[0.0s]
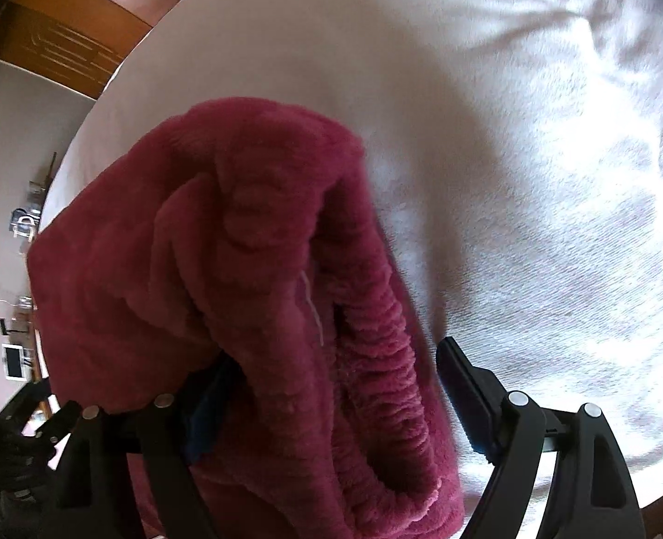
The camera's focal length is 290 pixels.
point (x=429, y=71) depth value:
0.114 m
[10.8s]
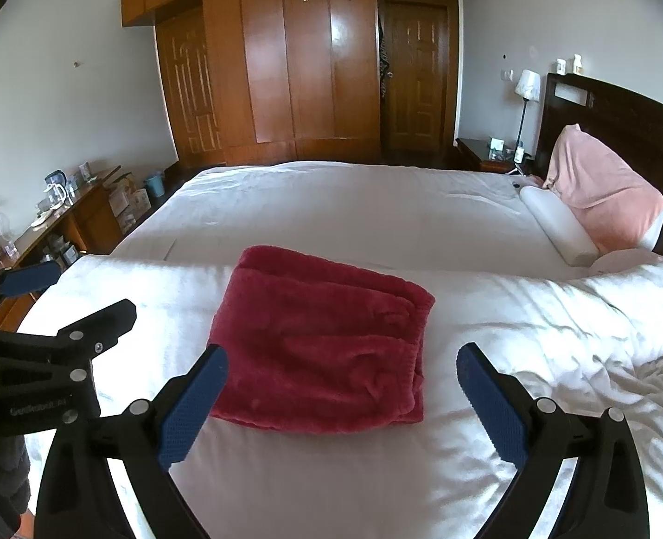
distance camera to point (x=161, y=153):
3.086 m
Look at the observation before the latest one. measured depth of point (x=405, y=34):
0.119 m
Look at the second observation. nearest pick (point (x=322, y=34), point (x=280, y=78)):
point (x=322, y=34)
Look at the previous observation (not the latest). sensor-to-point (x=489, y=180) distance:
0.108 m
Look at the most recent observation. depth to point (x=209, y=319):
0.549 m
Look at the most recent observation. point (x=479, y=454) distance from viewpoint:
0.332 m
